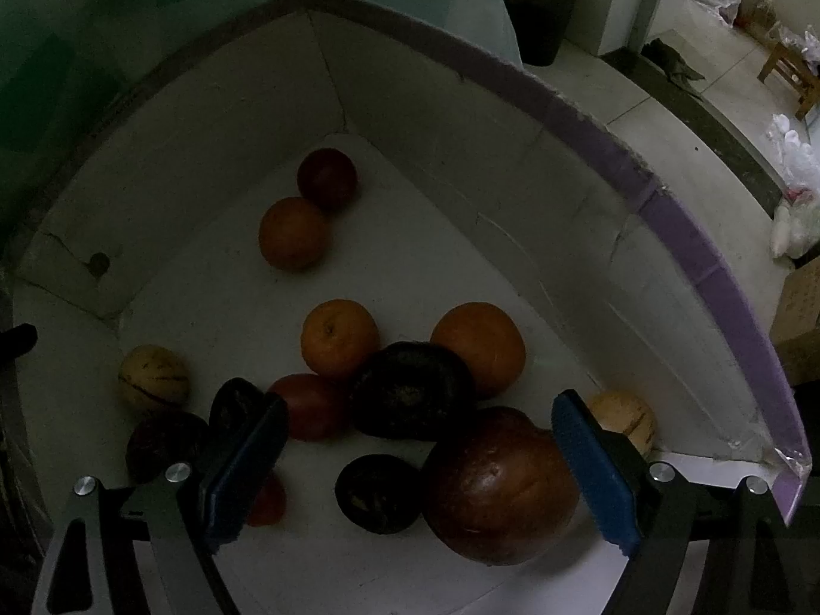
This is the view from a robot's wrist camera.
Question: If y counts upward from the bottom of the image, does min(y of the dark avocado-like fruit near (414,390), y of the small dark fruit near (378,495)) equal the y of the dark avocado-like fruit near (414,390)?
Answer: No.

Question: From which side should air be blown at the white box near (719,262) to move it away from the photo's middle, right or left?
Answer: Left.

